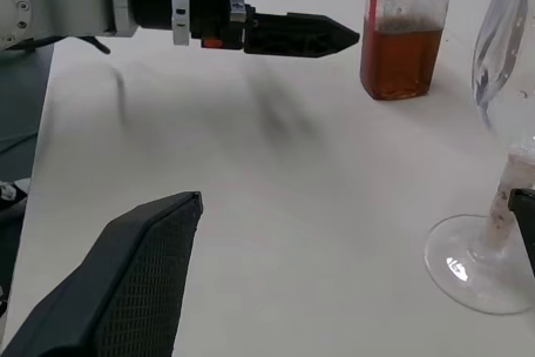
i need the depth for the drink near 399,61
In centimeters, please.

About 35.8 cm.

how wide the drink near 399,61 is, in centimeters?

Best guess: 5.7 cm.

